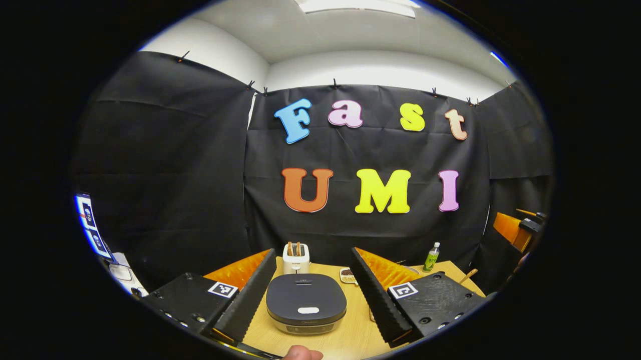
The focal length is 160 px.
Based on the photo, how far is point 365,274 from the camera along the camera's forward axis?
0.09 metres

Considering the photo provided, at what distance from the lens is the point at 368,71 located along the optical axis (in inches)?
49.22

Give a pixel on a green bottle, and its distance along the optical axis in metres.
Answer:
(430, 257), 0.538 metres

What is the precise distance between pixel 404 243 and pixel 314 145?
85.6 cm

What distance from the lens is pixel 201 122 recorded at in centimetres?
64.2

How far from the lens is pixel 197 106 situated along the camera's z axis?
1.913ft

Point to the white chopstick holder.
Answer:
(296, 258)

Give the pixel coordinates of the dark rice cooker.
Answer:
[306, 309]

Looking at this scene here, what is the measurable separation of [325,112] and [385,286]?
1041 millimetres

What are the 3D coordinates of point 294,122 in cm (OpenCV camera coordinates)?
(-16.0, -43.4, 96.1)

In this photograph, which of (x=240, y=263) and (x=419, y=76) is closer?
(x=240, y=263)

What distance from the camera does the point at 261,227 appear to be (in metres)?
0.94

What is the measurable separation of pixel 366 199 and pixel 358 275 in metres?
0.79

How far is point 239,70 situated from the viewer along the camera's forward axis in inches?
44.73

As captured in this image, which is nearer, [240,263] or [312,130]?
[240,263]

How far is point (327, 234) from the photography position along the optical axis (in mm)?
874

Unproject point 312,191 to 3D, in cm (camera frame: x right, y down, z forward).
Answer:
(-3.9, 6.6, 92.3)

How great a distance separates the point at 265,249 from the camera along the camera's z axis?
0.94 metres

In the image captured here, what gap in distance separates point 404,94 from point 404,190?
79.0 cm

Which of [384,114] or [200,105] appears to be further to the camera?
[384,114]
